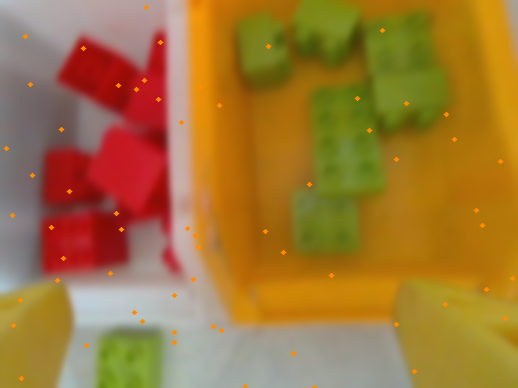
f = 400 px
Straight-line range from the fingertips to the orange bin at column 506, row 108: 0.115 meters.
